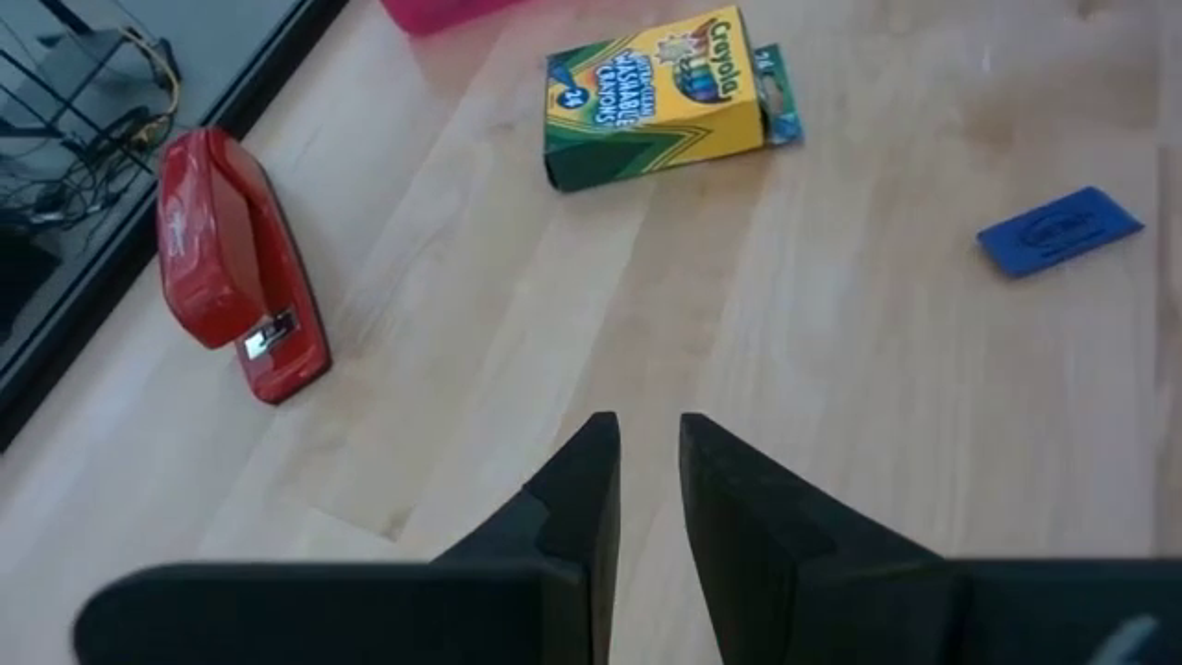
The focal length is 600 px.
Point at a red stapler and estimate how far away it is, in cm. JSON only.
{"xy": [241, 298], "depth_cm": 24.9}
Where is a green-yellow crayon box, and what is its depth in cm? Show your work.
Pixel: (667, 98)
Edge pixels: (547, 122), (784, 68)
Size in pixels = sqrt((784 - 547)^2 + (122 - 68)^2) = 243 px
True size: about 11.9 cm
Distance = focal length * true size / size in pixels = 600 * 11.9 / 243 = 29.4 cm
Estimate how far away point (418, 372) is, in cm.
26.5
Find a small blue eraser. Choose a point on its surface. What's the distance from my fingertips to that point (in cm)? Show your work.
Where the fingertips would meet: pixel (651, 442), depth: about 11.0 cm
Small blue eraser: pixel (1081, 222), depth: about 21.0 cm
Ahead = object depth - fingertip depth = 21.0 - 11.0 = 10.0 cm
Right of the fingertips: about 16.2 cm
Down from the fingertips: about -6.0 cm
Straight-line distance = sqrt(ahead^2 + right^2 + down^2) = sqrt(10.0^2 + 16.2^2 + (-6.0)^2) = 20.0 cm
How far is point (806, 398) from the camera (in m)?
0.21
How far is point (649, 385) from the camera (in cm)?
23.2
